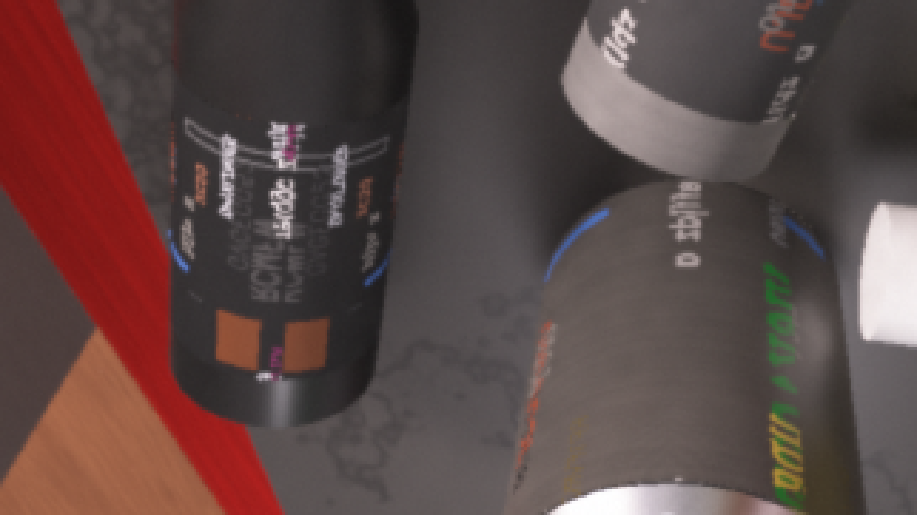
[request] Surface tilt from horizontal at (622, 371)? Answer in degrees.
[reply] 90
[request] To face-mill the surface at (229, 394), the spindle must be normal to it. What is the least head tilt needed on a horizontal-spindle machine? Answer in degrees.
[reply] 80
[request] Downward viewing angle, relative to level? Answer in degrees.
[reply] 53
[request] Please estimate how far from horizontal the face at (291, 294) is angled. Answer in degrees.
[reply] 19
